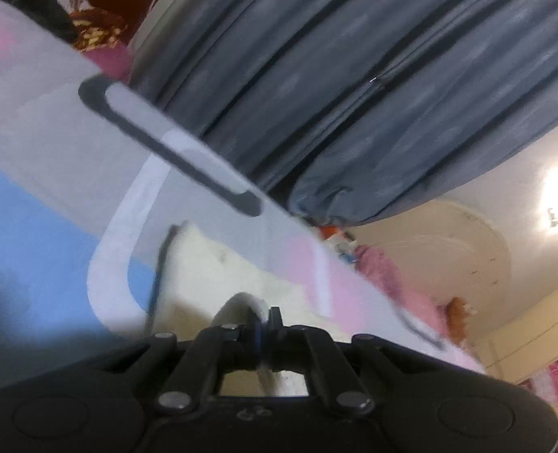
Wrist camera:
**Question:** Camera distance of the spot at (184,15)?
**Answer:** 87.8 centimeters

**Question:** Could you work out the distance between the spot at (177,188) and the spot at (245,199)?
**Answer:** 9.6 centimeters

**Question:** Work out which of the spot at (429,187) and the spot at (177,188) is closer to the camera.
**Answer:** the spot at (177,188)

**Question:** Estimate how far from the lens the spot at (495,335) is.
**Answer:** 226.1 centimeters

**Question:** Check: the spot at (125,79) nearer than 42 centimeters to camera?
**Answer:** no

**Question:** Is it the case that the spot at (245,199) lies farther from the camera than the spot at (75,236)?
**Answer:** yes

